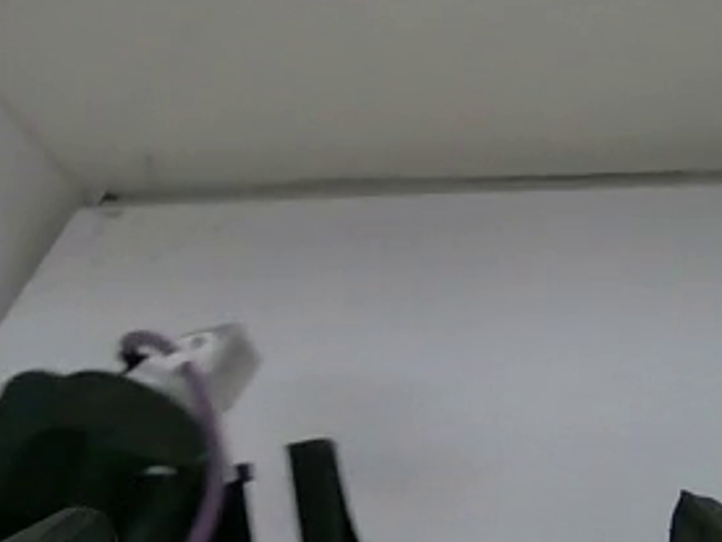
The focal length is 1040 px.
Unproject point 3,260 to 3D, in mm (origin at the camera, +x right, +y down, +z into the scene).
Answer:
(-349, -8, 1043)

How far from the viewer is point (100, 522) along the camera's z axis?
0.474 feet

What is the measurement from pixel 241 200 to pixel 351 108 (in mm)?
165

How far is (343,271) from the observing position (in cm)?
83.4

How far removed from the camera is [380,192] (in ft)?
2.895

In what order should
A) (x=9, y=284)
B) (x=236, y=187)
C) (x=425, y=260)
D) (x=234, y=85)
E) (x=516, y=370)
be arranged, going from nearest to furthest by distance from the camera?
(x=516, y=370)
(x=425, y=260)
(x=234, y=85)
(x=236, y=187)
(x=9, y=284)

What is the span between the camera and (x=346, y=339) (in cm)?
78.0

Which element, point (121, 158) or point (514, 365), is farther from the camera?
point (121, 158)

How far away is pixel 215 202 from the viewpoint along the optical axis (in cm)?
97.7

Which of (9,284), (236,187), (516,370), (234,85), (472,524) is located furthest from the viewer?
(9,284)

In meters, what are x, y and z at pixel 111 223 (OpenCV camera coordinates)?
(-0.241, -0.043, 1.030)

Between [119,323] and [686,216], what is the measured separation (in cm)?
48.7

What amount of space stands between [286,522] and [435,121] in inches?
13.16

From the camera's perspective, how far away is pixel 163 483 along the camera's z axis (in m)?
0.360

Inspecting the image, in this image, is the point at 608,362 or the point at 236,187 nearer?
the point at 608,362

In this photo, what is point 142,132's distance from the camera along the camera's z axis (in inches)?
38.78

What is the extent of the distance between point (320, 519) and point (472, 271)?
0.354 m

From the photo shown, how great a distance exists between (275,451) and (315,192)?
273 mm

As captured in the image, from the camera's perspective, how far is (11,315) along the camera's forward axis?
997 mm

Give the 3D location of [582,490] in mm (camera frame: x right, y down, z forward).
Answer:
(133, 131, 604)

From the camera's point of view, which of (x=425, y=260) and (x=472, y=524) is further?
(x=425, y=260)

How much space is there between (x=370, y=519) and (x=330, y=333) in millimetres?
177

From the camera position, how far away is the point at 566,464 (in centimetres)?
62.2
